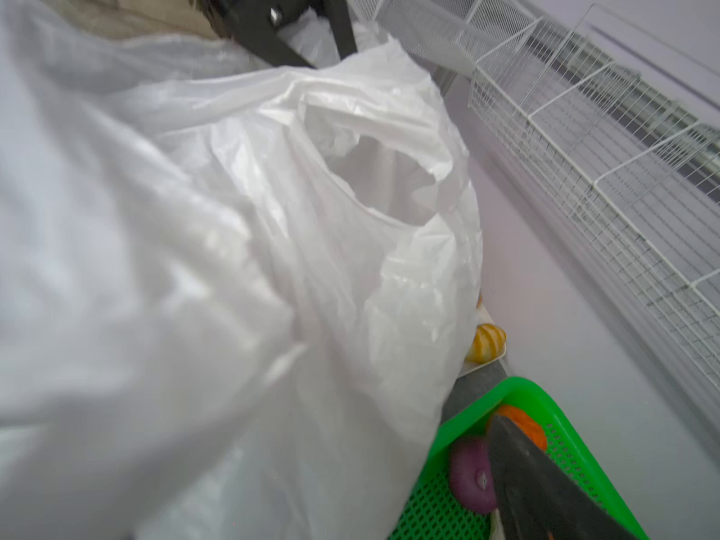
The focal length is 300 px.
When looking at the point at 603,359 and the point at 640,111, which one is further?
the point at 603,359

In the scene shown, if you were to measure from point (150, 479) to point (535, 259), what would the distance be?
564mm

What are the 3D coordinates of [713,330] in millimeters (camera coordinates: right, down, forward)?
(286, 46, 241)

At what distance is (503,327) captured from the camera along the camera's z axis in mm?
574

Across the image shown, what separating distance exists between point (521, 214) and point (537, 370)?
25.6 cm

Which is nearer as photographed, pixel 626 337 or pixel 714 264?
pixel 714 264

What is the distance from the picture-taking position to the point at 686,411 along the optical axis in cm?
37.9

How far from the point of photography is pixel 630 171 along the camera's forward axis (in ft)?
1.300

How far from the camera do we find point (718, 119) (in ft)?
1.069

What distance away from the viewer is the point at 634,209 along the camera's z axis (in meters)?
0.395

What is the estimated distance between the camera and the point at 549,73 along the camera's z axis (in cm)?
46.5

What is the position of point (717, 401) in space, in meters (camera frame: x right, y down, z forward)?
(0.425, 0.146, 0.356)

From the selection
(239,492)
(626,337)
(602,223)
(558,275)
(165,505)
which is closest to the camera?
(165,505)

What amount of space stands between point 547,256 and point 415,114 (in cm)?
47.6

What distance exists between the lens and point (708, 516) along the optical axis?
37.0 centimetres

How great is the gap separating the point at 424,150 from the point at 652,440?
1.746 ft

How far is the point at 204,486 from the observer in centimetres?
7.4

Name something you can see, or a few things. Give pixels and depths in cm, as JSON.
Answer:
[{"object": "green basket", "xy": [443, 514], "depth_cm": 36.1}]
